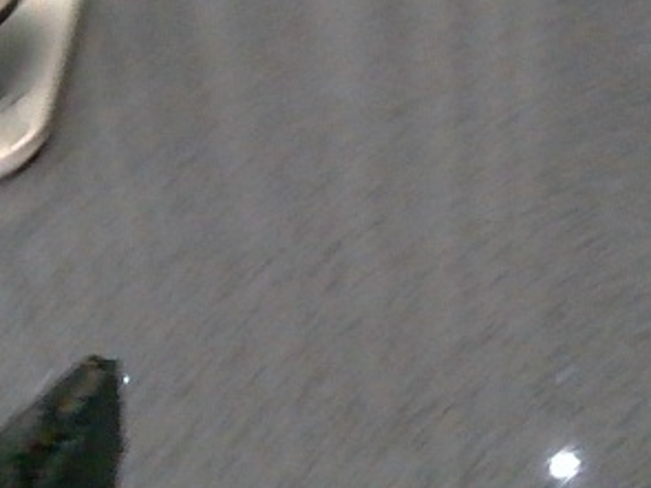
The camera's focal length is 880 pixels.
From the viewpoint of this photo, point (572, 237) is 12.8 inches away.
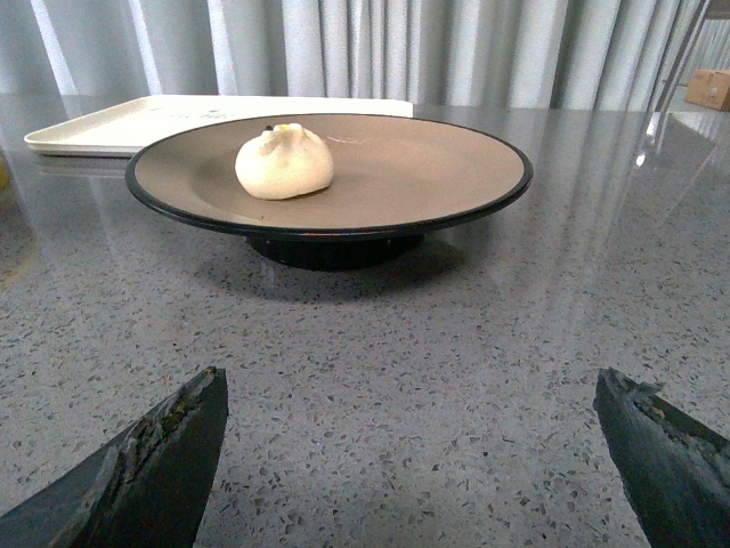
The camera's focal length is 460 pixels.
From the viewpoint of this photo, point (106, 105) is 25.4 inches away.
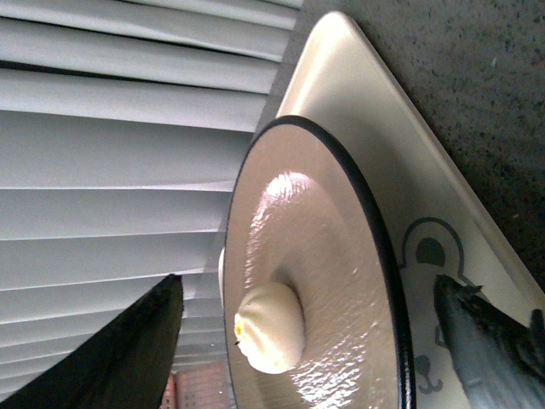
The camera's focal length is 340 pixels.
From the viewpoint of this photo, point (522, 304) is 4.3 inches away.
